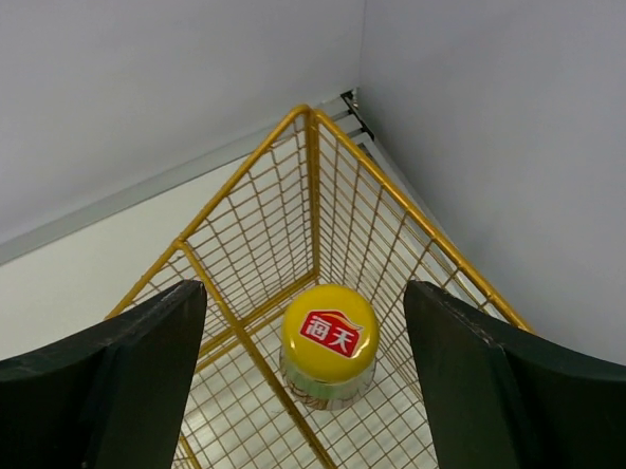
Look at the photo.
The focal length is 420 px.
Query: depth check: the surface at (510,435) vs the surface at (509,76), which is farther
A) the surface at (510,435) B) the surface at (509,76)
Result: B
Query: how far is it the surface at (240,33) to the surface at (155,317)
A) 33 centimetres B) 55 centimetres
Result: A
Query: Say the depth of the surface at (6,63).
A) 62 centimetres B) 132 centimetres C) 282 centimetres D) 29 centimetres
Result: D
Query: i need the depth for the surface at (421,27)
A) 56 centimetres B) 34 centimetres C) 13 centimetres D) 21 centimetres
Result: B
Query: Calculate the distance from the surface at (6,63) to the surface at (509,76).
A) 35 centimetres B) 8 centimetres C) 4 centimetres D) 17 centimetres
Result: A
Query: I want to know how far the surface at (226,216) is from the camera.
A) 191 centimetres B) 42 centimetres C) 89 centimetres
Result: B
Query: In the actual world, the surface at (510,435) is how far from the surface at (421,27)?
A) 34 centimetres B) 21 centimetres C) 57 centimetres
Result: A
